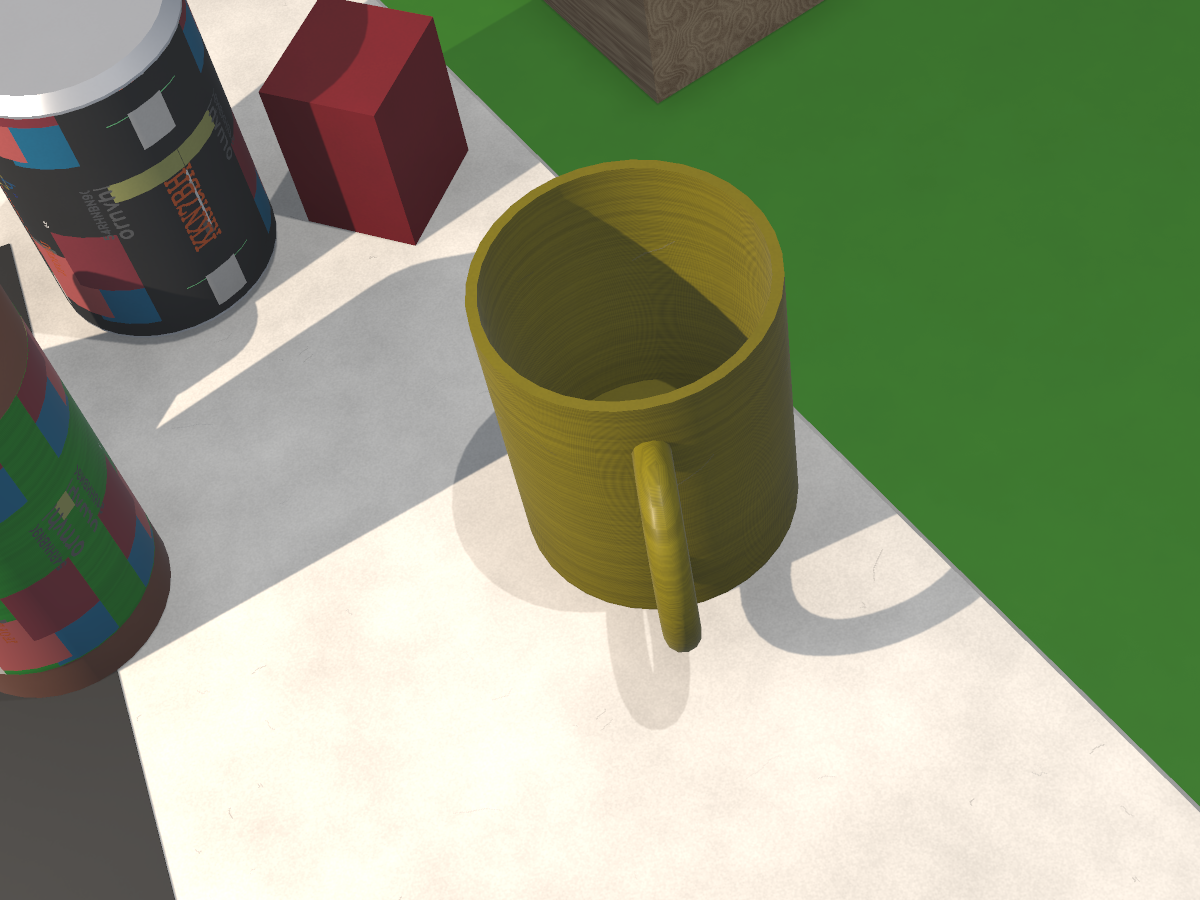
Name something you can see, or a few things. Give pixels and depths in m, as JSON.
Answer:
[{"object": "mug", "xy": [634, 327], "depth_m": 0.535}]

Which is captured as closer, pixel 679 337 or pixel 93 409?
pixel 679 337

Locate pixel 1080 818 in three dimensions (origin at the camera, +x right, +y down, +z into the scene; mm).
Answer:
(123, 94, 468)

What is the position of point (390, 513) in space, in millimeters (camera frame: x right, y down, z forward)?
(-63, 19, 547)

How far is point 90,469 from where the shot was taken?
0.49 metres

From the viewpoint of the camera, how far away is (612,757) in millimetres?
494

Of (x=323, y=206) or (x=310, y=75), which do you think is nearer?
(x=310, y=75)

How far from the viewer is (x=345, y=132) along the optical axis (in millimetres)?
566

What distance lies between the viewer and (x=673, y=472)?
44.2 cm

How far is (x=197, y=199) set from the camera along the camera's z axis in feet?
1.82

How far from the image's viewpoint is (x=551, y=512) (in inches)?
19.40

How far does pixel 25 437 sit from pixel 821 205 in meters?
1.23

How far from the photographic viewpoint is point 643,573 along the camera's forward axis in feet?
1.64

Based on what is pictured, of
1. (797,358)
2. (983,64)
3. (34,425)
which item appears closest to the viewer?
(34,425)

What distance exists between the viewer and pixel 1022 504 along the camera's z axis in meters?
1.42

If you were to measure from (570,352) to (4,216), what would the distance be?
230mm

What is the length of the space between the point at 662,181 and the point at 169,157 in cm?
15.5

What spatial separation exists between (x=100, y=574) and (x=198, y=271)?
4.61 inches
